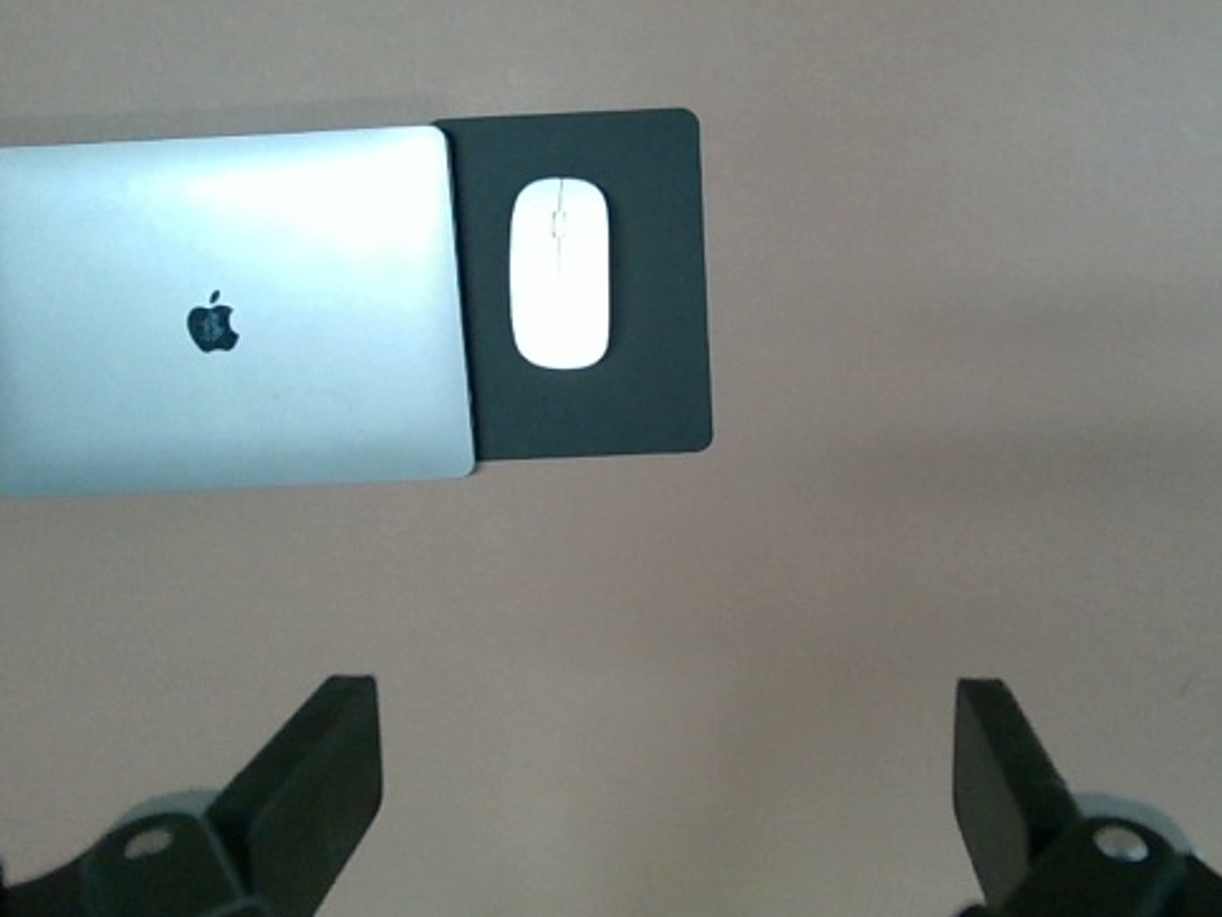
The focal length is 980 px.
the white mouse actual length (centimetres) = 11
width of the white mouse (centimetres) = 6
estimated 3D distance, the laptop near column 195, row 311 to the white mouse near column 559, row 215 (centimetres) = 23
